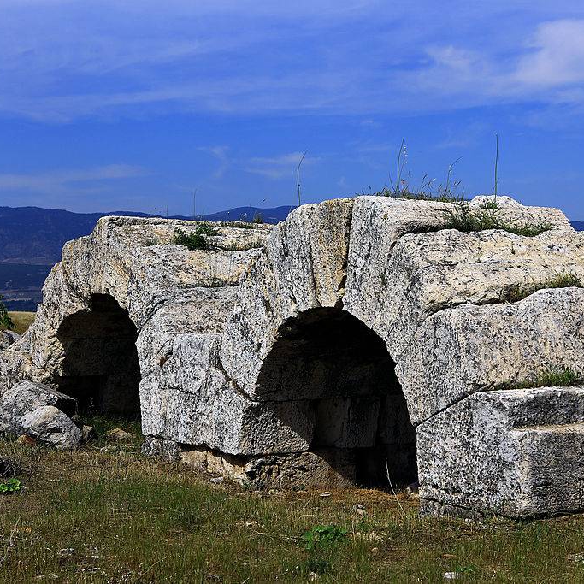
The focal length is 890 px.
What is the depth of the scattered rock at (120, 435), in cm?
1110.9
